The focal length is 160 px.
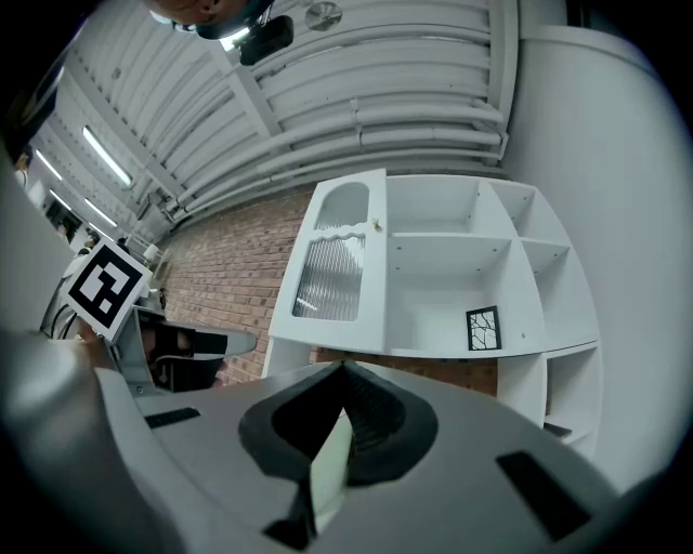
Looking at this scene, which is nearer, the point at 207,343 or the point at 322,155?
the point at 207,343

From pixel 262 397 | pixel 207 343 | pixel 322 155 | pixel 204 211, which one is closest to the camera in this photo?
pixel 262 397

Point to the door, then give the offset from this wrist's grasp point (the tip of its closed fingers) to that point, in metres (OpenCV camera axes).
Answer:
(336, 265), offset (-0.021, -0.086, 0.321)

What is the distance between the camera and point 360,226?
17.57 inches

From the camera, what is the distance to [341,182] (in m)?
0.59

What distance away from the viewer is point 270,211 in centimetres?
122.8

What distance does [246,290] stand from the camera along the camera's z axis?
2.951ft

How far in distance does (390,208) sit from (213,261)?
1390mm

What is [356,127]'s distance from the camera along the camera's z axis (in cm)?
86.9

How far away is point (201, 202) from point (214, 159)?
0.53m

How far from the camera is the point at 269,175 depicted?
4.009 feet

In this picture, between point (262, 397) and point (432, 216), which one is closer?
point (262, 397)

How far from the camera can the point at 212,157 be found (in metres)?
1.29

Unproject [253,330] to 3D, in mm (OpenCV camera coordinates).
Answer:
(-484, 274, 764)

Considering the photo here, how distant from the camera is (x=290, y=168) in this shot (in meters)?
1.18

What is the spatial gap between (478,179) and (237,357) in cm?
138.5

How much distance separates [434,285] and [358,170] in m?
1.11

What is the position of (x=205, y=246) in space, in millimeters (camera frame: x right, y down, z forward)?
(-1410, -319, 1311)
